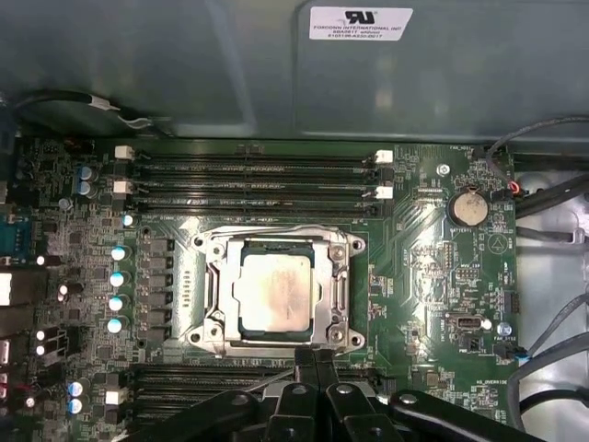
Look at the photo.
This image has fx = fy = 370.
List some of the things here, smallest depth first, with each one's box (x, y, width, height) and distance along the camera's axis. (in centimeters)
- black cable: [527, 293, 62, 63]; 16.5 cm
- black cable: [507, 332, 82, 99]; 16.7 cm
- black cable: [486, 116, 103, 73]; 19.8 cm
- black cable: [12, 90, 159, 47]; 19.9 cm
- silver computer processor: [187, 226, 178, 131]; 20.7 cm
- black cable: [519, 389, 70, 25]; 21.4 cm
- green computer motherboard: [3, 138, 515, 303]; 21.5 cm
- black cable: [515, 174, 74, 35]; 22.7 cm
- black cable: [516, 227, 57, 16]; 22.8 cm
- black cable: [515, 185, 74, 34]; 22.9 cm

